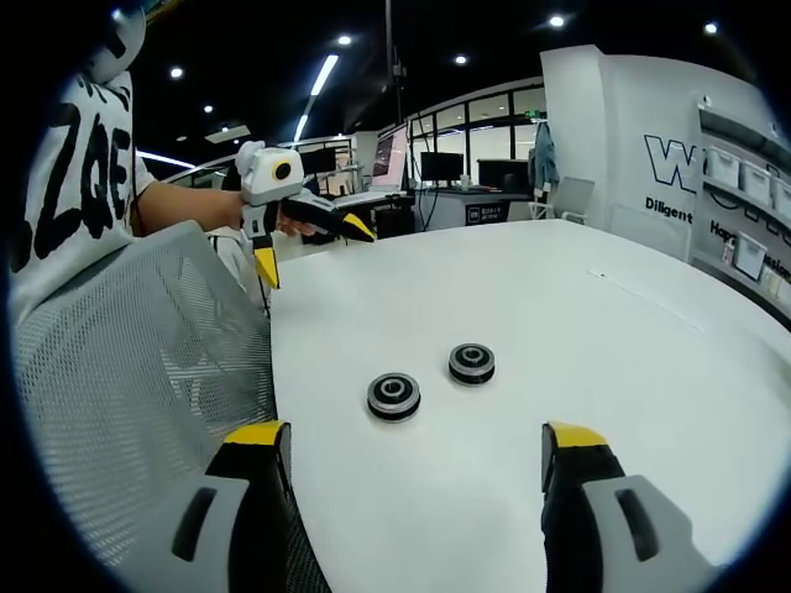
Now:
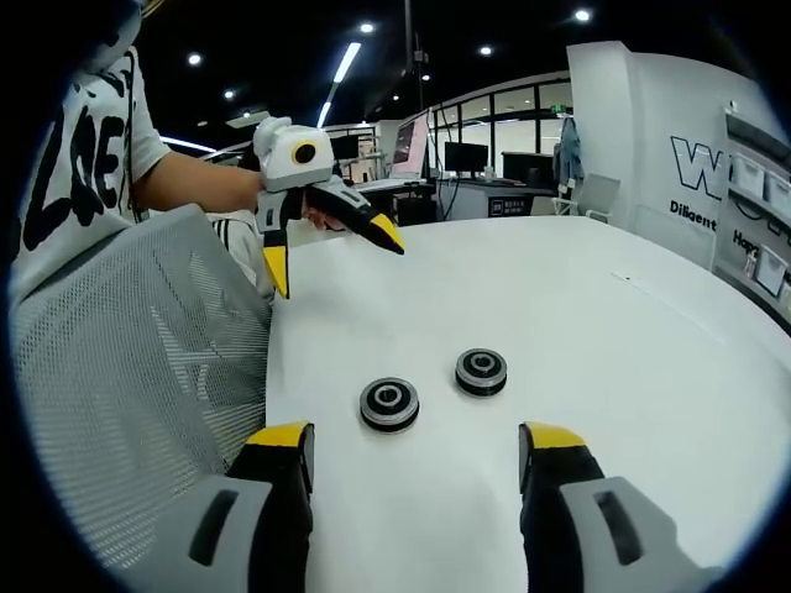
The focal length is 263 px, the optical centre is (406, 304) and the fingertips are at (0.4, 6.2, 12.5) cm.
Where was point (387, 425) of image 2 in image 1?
[393, 414]
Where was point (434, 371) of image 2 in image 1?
[429, 364]
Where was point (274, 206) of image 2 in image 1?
[258, 217]
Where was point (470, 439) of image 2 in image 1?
[468, 421]
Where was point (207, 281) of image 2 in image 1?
[203, 296]
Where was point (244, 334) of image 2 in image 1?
[242, 348]
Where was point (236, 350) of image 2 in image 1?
[236, 364]
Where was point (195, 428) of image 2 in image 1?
[199, 437]
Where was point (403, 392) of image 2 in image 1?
[406, 384]
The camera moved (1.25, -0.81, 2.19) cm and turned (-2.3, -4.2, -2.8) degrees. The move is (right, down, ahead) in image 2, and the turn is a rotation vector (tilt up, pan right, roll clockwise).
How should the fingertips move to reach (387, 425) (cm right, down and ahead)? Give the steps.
Match in image 1: (393, 414)
Lens distortion: too large to triangulate
Estimated depth: about 16.2 cm
Right of the camera: about -1.2 cm
Down from the camera: about 8.1 cm
Offset = (right, down, depth) - fingertips = (-1.2, 8.1, 16.2) - (0.4, 6.2, 12.5) = (-1.6, 1.9, 3.7) cm
Between the fingers? no
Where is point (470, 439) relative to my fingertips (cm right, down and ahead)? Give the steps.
Match in image 1: (468, 421)
Lens distortion: too large to triangulate
Estimated depth: about 16.1 cm
Right of the camera: about 4.4 cm
Down from the camera: about 9.3 cm
Offset = (right, down, depth) - fingertips = (4.4, 9.3, 16.1) - (0.4, 6.2, 12.5) = (4.0, 3.1, 3.6) cm
Between the fingers? no
